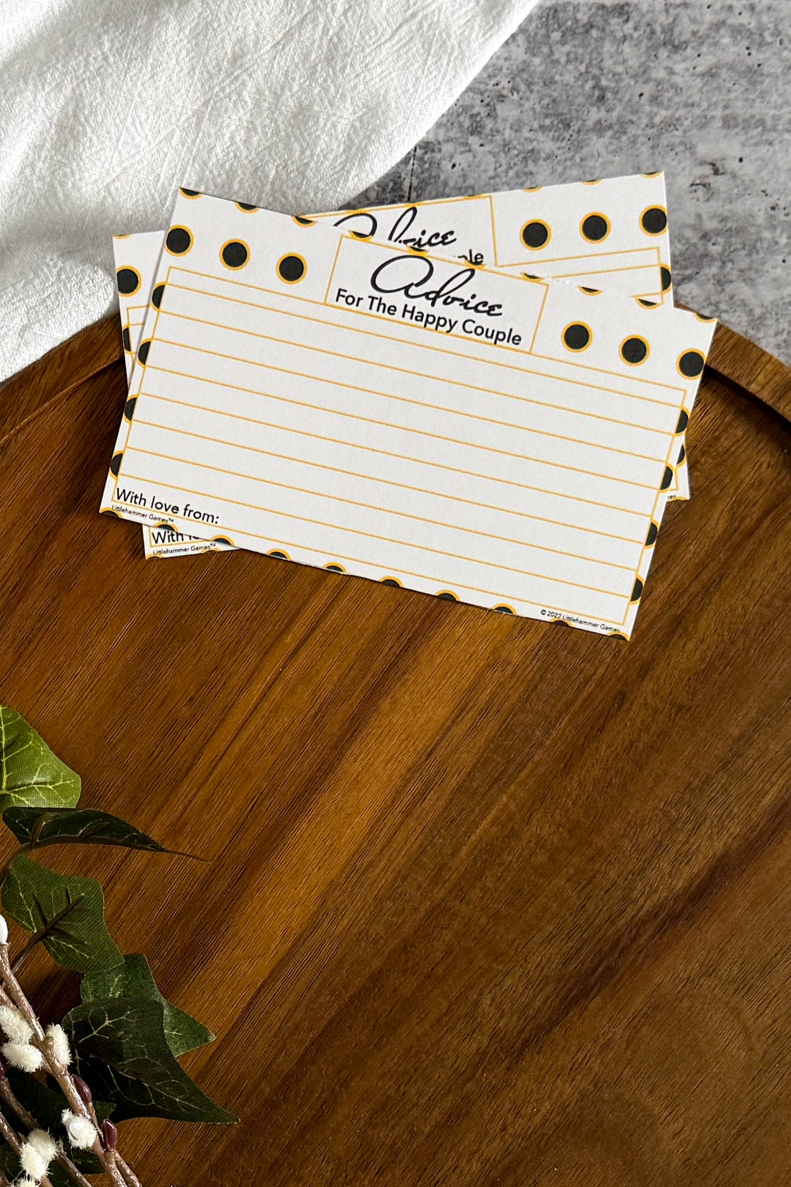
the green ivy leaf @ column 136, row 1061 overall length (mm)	41
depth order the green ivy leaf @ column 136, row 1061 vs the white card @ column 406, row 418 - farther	white card
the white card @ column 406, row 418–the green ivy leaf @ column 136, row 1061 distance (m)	0.158
